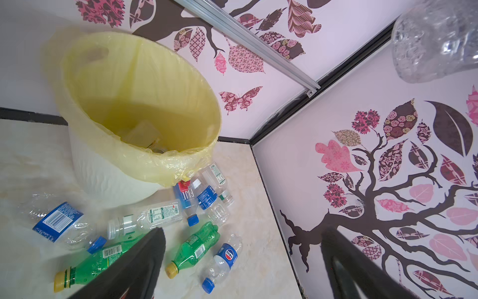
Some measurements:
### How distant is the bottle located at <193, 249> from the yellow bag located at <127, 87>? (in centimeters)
About 41.7 cm.

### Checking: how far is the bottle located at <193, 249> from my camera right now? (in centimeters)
About 43.5 cm.

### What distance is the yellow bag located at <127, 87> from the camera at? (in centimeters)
About 40.8 cm.

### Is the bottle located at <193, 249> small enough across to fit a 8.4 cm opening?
Yes.

